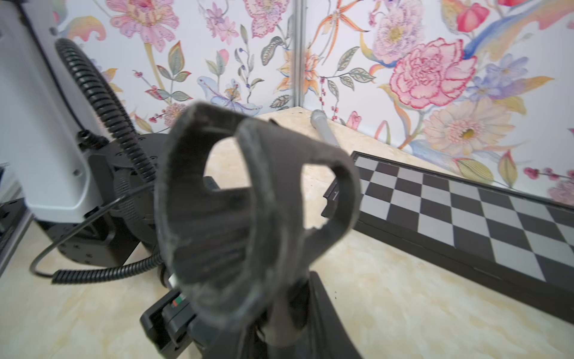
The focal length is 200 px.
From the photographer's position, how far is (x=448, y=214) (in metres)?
0.267

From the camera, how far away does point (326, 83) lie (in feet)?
2.193

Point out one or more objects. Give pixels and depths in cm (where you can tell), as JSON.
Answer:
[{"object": "mic clip", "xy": [242, 202]}, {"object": "chessboard", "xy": [466, 218], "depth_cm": 26.2}, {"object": "microphone", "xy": [323, 128], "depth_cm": 51.5}]

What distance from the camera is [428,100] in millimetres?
437

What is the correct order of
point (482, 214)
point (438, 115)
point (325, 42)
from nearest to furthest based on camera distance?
1. point (482, 214)
2. point (438, 115)
3. point (325, 42)

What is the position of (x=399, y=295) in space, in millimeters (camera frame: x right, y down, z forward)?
(136, 131, 229)

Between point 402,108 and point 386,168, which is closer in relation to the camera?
point 386,168

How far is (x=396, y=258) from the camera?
0.863 ft

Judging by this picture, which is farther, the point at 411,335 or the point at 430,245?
the point at 430,245

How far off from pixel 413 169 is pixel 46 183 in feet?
1.491

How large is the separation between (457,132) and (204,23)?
26.53 inches

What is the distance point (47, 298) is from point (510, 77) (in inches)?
27.98

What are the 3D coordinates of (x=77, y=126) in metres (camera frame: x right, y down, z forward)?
(-0.166, -0.034, 0.164)

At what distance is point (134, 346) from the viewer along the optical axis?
0.194 metres

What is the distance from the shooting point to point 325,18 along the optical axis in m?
0.598

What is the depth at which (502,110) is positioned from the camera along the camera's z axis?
1.145 feet

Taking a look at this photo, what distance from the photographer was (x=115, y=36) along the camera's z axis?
488 millimetres

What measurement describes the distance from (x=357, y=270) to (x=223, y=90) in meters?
0.622
